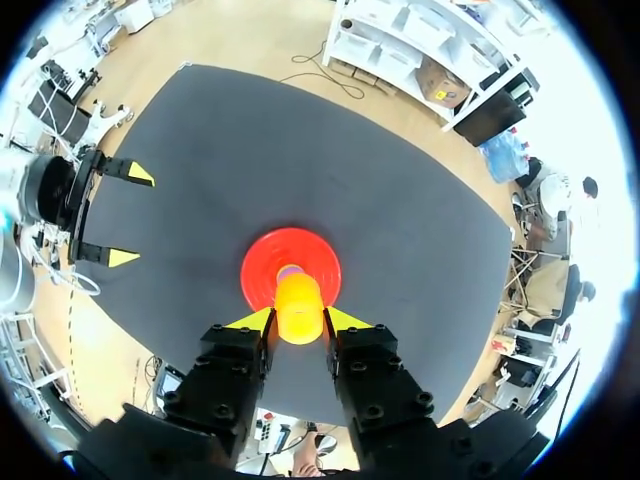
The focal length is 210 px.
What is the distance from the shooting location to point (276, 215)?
0.371 metres

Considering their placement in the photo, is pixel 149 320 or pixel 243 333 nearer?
pixel 243 333

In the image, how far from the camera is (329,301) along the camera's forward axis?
34.4 centimetres

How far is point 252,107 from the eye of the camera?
0.390 meters

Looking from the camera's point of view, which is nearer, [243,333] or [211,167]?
[243,333]

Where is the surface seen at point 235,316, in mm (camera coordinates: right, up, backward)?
(-129, -148, -344)

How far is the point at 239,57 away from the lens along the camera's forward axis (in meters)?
1.194

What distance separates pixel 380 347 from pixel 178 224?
393 millimetres

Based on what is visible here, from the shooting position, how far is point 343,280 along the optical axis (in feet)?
1.219

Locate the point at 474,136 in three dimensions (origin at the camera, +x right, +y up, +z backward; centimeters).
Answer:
(135.9, 79.3, -118.1)

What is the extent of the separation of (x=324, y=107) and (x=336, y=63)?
1285 millimetres

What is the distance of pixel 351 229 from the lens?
384 mm

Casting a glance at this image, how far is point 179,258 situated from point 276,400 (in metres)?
0.344

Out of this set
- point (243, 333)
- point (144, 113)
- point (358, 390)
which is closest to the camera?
point (358, 390)

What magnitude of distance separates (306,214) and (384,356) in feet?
1.046

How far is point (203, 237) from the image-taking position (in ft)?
1.155

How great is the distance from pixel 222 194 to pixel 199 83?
33.2 cm

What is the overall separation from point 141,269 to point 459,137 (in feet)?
6.718

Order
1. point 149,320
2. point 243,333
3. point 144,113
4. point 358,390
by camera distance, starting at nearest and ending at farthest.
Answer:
point 358,390
point 243,333
point 149,320
point 144,113

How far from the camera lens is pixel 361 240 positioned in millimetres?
384

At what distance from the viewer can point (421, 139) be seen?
4.082 ft

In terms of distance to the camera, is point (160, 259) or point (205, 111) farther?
point (205, 111)

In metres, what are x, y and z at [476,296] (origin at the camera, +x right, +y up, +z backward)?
(0.443, -0.165, -0.405)
